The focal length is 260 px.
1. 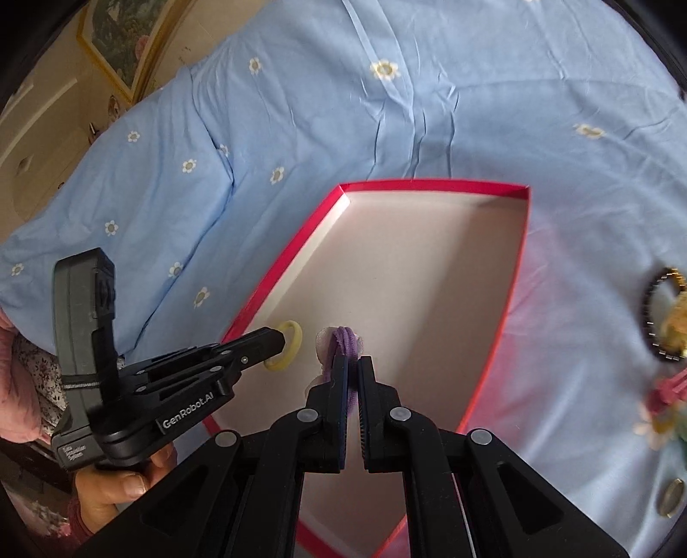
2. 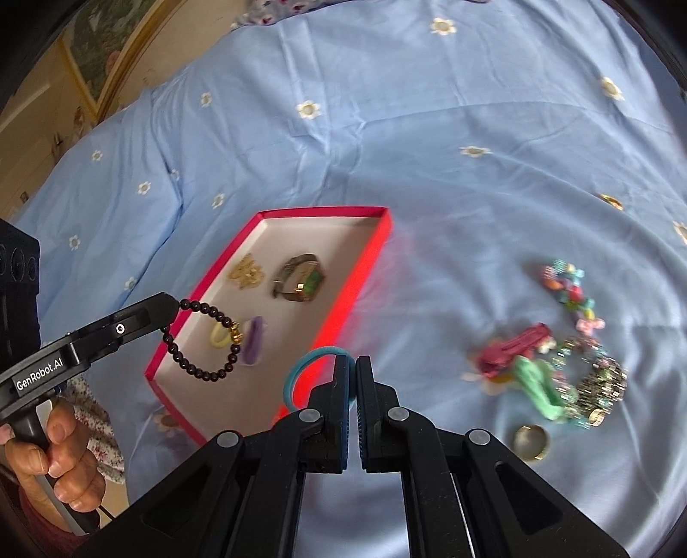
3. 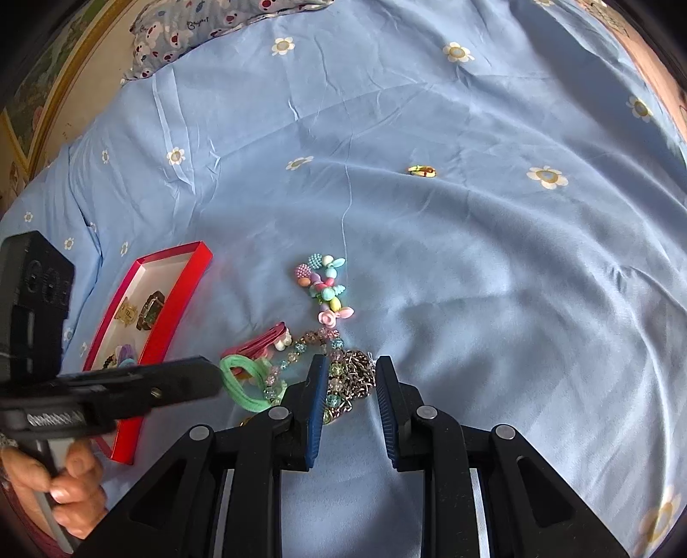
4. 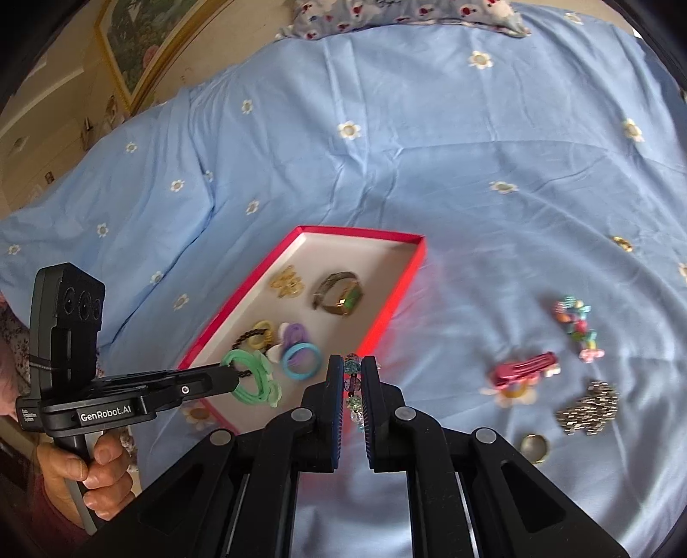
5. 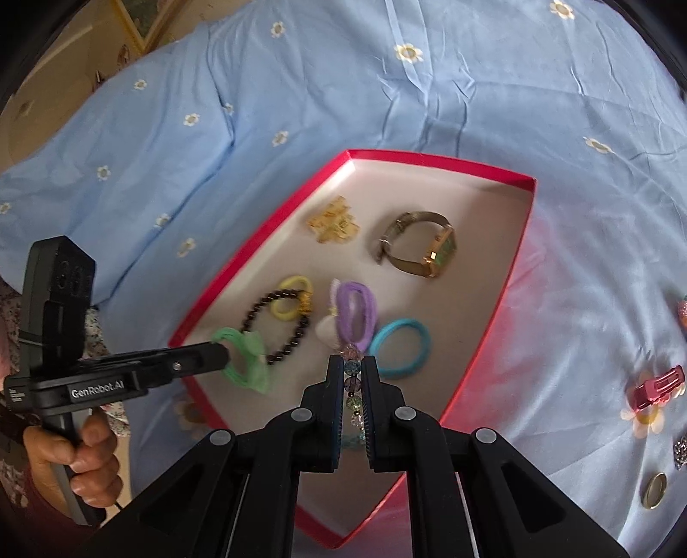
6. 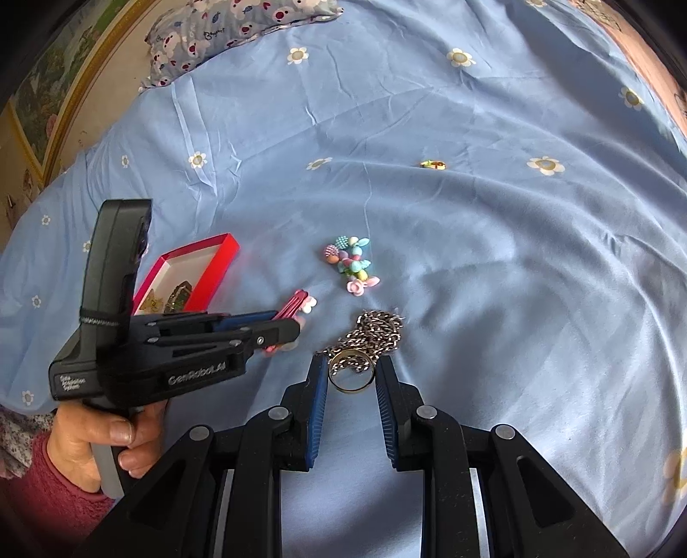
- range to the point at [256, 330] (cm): 16.9
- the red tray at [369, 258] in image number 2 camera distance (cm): 24.6
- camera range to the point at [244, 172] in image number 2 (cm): 54.4
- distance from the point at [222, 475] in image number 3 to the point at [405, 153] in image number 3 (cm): 33.7
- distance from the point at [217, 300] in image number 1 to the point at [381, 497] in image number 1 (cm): 36.3
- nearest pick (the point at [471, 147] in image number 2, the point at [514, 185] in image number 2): point at [514, 185] in image number 2
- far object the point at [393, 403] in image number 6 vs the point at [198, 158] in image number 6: point at [198, 158] in image number 6
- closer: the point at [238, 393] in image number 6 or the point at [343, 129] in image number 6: point at [238, 393] in image number 6
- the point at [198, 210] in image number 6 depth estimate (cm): 52.2
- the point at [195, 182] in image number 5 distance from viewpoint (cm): 55.9
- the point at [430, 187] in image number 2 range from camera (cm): 29.1
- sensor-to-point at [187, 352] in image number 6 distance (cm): 12.1
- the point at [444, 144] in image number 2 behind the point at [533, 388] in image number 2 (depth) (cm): 23.4
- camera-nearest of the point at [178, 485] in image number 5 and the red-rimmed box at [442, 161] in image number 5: point at [178, 485] in image number 5
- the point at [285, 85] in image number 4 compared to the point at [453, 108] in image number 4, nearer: point at [453, 108] in image number 4
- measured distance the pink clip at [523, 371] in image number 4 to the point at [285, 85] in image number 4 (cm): 69.1
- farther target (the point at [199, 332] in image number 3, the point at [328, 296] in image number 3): point at [199, 332] in image number 3
